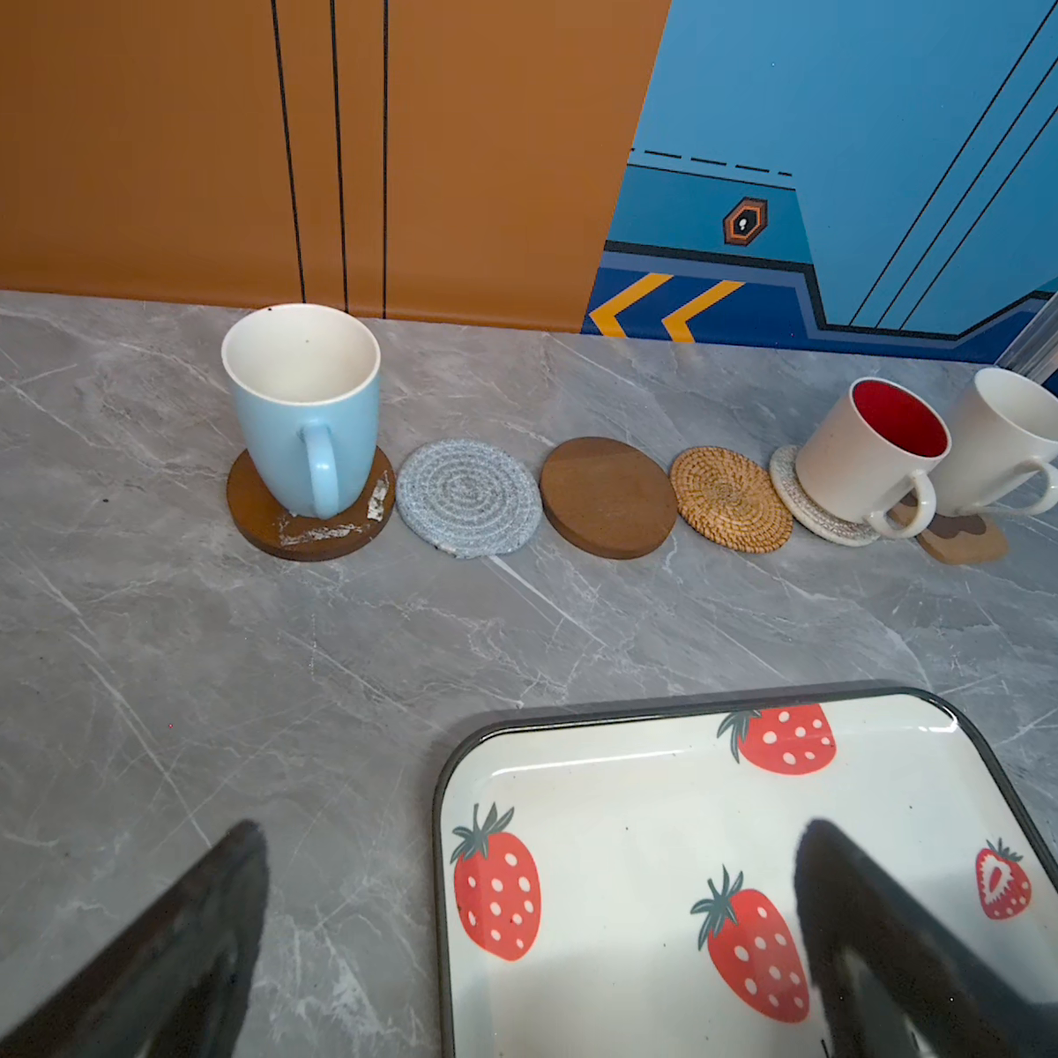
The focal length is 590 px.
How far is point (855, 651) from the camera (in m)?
0.429
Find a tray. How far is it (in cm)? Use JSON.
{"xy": [593, 817], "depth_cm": 32.2}
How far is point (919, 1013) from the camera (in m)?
0.071
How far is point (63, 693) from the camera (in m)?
0.311
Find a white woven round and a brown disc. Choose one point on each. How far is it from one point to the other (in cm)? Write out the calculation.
White woven round: pixel (470, 509), depth: about 42.8 cm
Brown disc: pixel (611, 504), depth: about 45.3 cm
Gap in the image plane: about 10.5 cm
Depth gap = 45.3 - 42.8 = 2.5 cm
Distance = sqrt(gap in the image plane^2 + depth gap^2) = sqrt(10.5^2 + 2.5^2) = 10.8 cm
